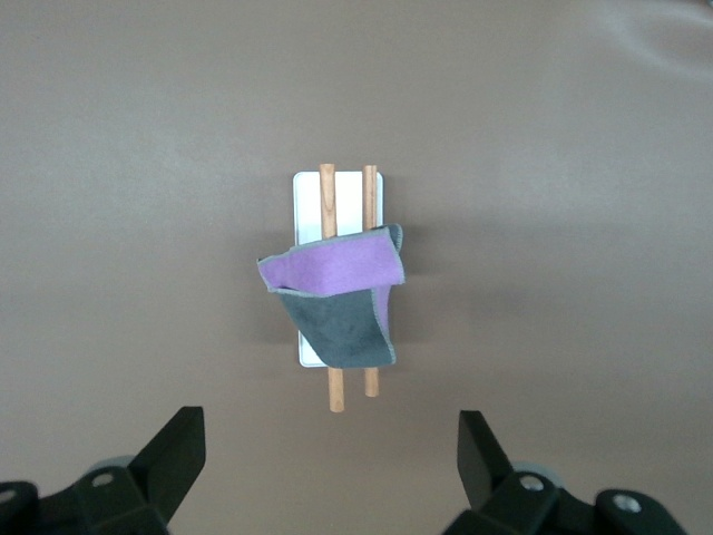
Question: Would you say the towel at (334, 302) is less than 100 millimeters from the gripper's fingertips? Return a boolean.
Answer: False

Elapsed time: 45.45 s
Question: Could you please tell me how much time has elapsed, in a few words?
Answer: 45.45 s

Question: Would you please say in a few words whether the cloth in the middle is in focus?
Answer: Yes, it looks fairly sharp.

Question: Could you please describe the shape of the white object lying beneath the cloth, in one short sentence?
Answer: It is a rectangle with rounded corners.

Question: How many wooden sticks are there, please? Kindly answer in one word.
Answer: Two

